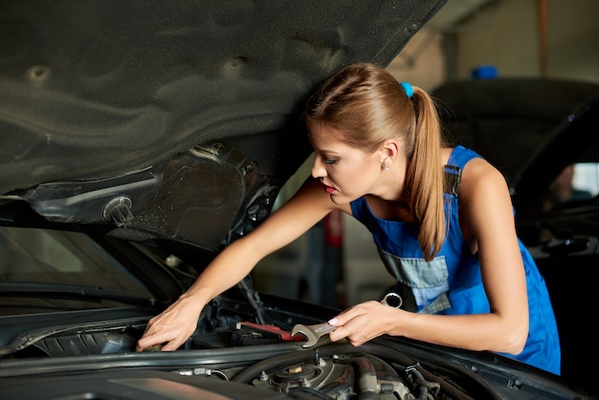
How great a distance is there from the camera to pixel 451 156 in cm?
164

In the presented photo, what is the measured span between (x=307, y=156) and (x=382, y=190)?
0.22 metres

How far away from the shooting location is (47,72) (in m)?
1.13

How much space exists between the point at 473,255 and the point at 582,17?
193 inches

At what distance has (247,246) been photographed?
1.76m

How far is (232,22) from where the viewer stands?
125 cm

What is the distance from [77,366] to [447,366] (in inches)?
30.0

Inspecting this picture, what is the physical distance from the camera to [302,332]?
4.61 feet

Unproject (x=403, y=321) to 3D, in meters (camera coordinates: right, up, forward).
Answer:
(0.21, -0.25, 1.43)

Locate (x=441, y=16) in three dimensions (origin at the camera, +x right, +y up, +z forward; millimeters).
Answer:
(1600, 2064, 7789)

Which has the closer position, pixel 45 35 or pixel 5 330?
pixel 45 35

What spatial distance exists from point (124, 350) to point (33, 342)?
213mm

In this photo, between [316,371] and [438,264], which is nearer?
[316,371]

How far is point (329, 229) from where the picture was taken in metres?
4.88

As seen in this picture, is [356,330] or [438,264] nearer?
[356,330]

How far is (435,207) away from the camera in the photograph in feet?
5.18

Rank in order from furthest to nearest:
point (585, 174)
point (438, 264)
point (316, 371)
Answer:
point (585, 174), point (438, 264), point (316, 371)

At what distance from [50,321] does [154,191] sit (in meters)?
0.37

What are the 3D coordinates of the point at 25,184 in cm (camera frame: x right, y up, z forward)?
(-51, 3, 129)

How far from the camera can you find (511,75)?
6984 millimetres

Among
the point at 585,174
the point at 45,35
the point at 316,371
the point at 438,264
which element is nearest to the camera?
the point at 45,35

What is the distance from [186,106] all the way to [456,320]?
0.72 m

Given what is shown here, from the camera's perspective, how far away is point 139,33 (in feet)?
3.77
